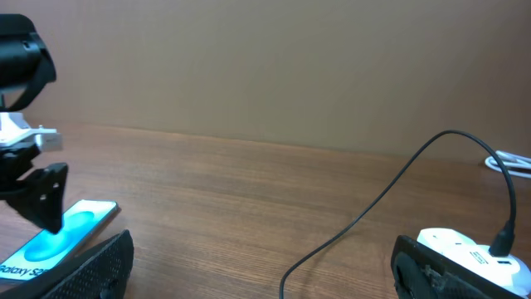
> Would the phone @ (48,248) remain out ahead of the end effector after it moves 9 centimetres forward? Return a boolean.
true
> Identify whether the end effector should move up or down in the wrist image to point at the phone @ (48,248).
down
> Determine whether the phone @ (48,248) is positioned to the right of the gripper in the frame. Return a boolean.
false
